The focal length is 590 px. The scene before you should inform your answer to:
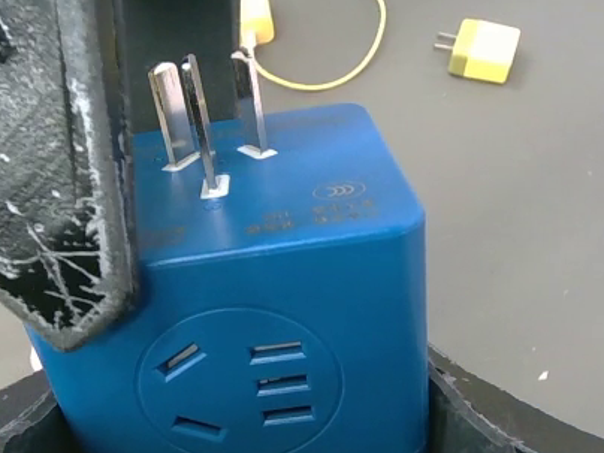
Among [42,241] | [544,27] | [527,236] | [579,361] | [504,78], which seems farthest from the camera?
[544,27]

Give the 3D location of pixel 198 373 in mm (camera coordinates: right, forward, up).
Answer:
(-15, 85, -22)

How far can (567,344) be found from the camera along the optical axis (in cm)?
35.9

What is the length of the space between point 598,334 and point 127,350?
0.350m

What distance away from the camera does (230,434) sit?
91mm

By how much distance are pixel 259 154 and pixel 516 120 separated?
39.5 centimetres

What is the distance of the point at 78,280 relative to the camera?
0.070m

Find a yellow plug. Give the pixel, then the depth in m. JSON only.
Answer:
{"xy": [483, 47], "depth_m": 0.461}

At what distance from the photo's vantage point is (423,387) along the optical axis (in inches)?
3.61

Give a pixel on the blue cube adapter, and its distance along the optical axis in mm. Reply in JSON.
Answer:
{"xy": [274, 281], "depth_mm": 79}

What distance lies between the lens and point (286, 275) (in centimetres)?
7.8

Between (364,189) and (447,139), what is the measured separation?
37.9 cm

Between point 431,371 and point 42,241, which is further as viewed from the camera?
point 431,371

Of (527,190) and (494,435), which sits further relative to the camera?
(527,190)

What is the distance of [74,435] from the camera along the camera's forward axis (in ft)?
0.307

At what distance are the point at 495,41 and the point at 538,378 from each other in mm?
259

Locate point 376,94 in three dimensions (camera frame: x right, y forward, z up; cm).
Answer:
(5.9, 47.7, 10.5)

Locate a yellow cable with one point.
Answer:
(383, 17)

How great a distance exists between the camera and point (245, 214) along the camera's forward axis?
0.278 feet

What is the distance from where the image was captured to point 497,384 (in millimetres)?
349
